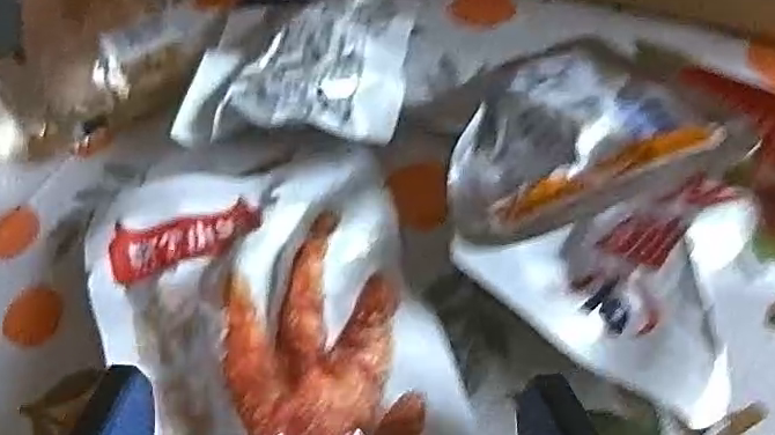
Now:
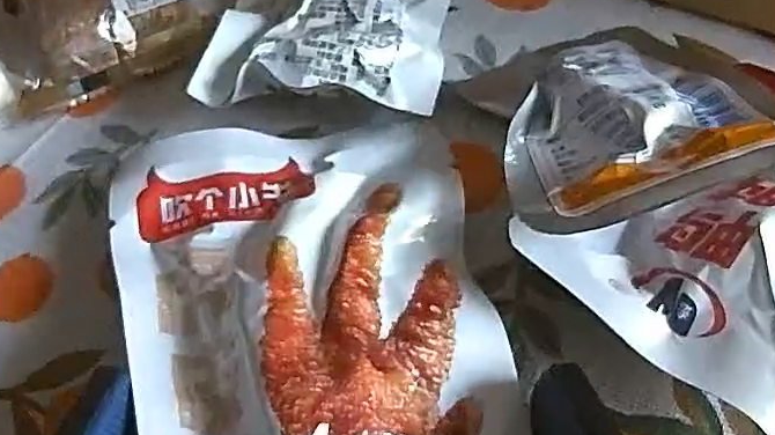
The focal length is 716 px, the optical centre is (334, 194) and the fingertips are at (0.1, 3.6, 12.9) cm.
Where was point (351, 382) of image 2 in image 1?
[303, 388]
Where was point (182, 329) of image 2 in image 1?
[159, 358]
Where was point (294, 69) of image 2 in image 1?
[264, 106]
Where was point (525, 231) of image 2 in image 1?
[466, 246]
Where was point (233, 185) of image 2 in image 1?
[191, 227]
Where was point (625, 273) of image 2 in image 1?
[563, 278]
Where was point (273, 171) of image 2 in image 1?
[225, 211]
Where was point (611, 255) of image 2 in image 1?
[553, 260]
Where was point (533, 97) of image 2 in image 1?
[480, 118]
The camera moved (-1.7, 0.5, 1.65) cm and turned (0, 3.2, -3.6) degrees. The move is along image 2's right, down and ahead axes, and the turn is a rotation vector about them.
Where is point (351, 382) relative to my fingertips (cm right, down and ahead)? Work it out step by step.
In image 1: (303, 388)
Lens distortion: small
Corrected for the turn = (303, 388) rotated by (0, -3.2, 3.6) degrees = (251, 385)
Shift in x = 251 - 351 = -100 px
Pixels from centre = 251 - 334 = -83 px
Depth = (focal length * move right - pixels from centre * move ahead) / shift = (716 * (-1.7) - (-83) * 1.65) / (-100) = (-1217.2 - (-136.95)) / (-100) = -1080.25 / (-100) = 10.8 cm
Right of the camera = (x - centre x) * depth / focal length = (351 - 334) * 10.8 / 716 = 0.3 cm
Down from the camera = (y - centre y) * depth / focal length = (382 - 194) * 10.8 / 716 = 2.8 cm
From the fingertips = (right, down, depth) - fingertips = (0.3, 2.8, 10.8) - (0.1, 3.6, 12.9) = (0.2, -0.8, -2.1) cm
Between the fingers? maybe
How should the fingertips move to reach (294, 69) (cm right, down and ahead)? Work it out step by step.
In image 1: (264, 106)
Lens distortion: small
Corrected for the turn = (264, 106) rotated by (0, -3.2, 3.6) degrees = (229, 100)
Shift in x = 229 - 294 = -65 px
Pixels from centre = 229 - 334 = -105 px
Depth = (focal length * move right - pixels from centre * move ahead) / shift = (716 * (-1.7) - (-105) * 1.65) / (-65) = (-1217.2 - (-173.25)) / (-65) = -1043.95 / (-65) = 16.1 cm
Right of the camera = (x - centre x) * depth / focal length = (294 - 334) * 16.1 / 716 = -0.9 cm
Down from the camera = (y - centre y) * depth / focal length = (69 - 194) * 16.1 / 716 = -2.8 cm
From the fingertips = (right, down, depth) - fingertips = (-0.9, -2.8, 16.1) - (0.1, 3.6, 12.9) = (-1.0, -6.4, 3.2) cm
Between the fingers? no
